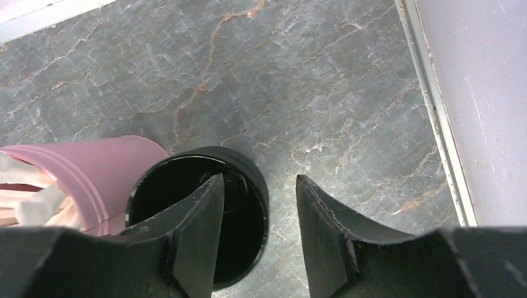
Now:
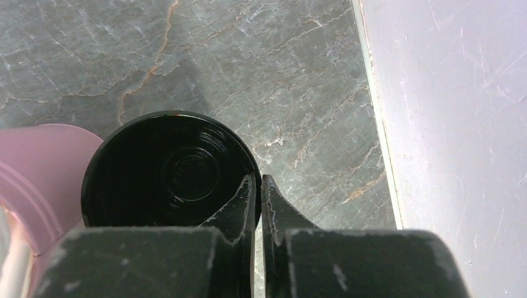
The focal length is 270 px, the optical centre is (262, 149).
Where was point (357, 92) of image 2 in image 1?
[406, 93]
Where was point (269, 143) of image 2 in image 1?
[308, 150]
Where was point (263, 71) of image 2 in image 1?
[299, 79]
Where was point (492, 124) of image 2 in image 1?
out of view
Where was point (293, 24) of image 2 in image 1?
[329, 30]
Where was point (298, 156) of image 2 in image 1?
[339, 163]
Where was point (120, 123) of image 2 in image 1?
[175, 133]
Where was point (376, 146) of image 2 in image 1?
[434, 151]
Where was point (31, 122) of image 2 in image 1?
[114, 135]
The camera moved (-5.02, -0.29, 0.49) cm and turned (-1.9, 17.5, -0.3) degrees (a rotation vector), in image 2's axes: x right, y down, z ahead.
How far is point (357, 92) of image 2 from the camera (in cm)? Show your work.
In image 1: (406, 93)
Lens distortion: small
Corrected for the turn = (406, 93) rotated by (1.9, -17.5, 0.3) degrees = (313, 90)
Parallax in x = 313 − 357 = -44 px
Pixels from centre = 313 − 262 = 51 px
Depth = (focal length × move right − pixels from centre × move ahead) ÷ parallax = (270 × (-5.02) − 51 × 0.49) ÷ (-44) = (-1355.4 − 24.99) ÷ (-44) = -1380.39 ÷ (-44) = 31.4 cm
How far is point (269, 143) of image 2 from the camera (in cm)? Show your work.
In image 1: (308, 150)
Lens distortion: small
Corrected for the turn = (308, 150) rotated by (1.9, -17.5, 0.3) degrees = (225, 141)
Parallax in x = 225 − 269 = -44 px
Pixels from centre = 225 − 262 = -37 px
Depth = (focal length × move right − pixels from centre × move ahead) ÷ parallax = (270 × (-5.02) − (-37) × 0.49) ÷ (-44) = (-1355.4 − (-18.13)) ÷ (-44) = -1337.27 ÷ (-44) = 30.4 cm
